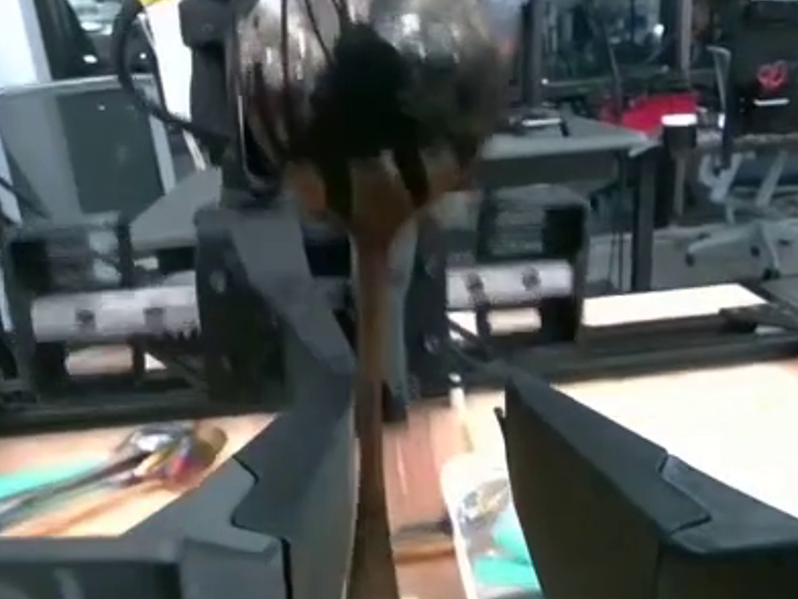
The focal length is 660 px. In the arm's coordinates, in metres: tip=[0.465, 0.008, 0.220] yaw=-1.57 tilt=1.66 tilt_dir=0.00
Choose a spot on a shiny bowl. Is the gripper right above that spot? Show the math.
Shiny bowl: pixel (373, 19)
Spot straight below the gripper: (438, 394)
Gap right in the picture: about -0.007 m
Gap up in the picture: about -0.002 m
Picture right, in the arm's axes = (cos(yaw), sin(yaw)) = (cos(-1.57), sin(-1.57)) = (0.001, -1.000)
Picture up, in the arm's axes = (-sin(yaw), cos(yaw)) = (1.000, 0.001)
Move = gap right * picture right + gap up * picture up = -0.007 * (0.001, -1.000) + (-0.002) * (1.000, 0.001) = (-0.002, 0.007) m
Goal = tip + move = (0.465, 0.008) + (-0.002, 0.007) = (0.463, 0.015) m
Distance to move = sqrt((-0.002)^2 + 0.007^2) = 0.007 m
Lined up (within 0.02 m)? 0.007 < 0.02, so yes
